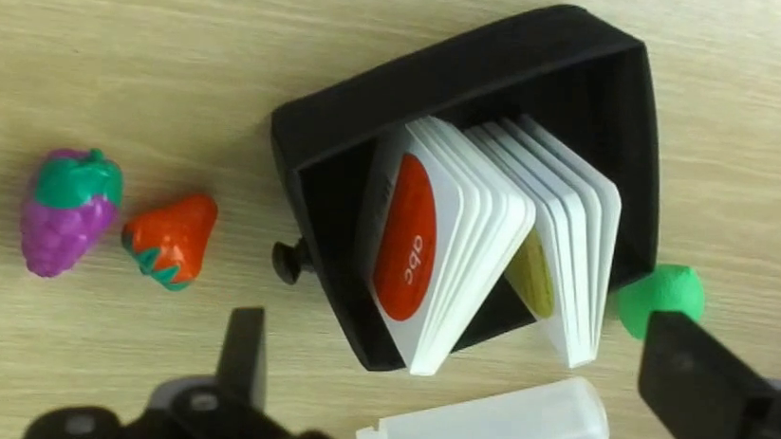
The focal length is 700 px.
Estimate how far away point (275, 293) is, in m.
0.420
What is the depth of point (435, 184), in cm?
29.6
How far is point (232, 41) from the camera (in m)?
0.335
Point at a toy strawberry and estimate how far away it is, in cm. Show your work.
Position in the image: (173, 236)
Endpoints: (162, 205), (191, 281)
Apparent span = √((191 − 162)² + (281 − 205)²) = 81 px
True span ≈ 4.1 cm
Depth = focal length × true span / apparent span = 700 × 4.1 / 81 = 35.4 cm
